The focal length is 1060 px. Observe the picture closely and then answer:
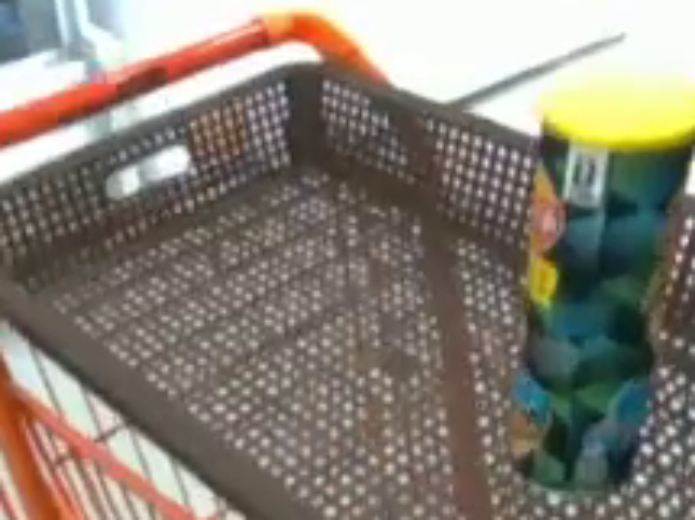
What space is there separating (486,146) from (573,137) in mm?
253

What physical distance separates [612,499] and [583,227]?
16.2cm

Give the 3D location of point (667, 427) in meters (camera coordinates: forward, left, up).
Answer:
(0.604, -0.175, -0.094)

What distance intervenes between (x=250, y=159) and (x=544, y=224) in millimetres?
353

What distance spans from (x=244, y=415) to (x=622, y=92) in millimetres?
274

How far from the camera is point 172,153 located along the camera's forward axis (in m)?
0.778

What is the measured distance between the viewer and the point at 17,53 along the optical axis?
1.912 m

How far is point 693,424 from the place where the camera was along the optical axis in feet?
1.980

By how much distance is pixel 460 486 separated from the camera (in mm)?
574

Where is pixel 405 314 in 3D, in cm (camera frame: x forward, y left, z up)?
(68.5, -3.5, -3.7)

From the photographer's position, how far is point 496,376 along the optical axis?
637 millimetres

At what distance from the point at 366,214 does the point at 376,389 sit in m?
0.171

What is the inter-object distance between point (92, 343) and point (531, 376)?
9.49 inches

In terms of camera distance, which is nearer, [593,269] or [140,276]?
[593,269]

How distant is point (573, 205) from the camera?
0.488 meters

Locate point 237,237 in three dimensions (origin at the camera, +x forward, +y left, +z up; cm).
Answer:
(75.2, 7.9, 1.4)

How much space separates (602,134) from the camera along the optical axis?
0.467 metres

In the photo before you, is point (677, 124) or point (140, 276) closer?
point (677, 124)

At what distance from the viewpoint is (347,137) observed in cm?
81.4

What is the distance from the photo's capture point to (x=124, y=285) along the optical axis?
0.715 m
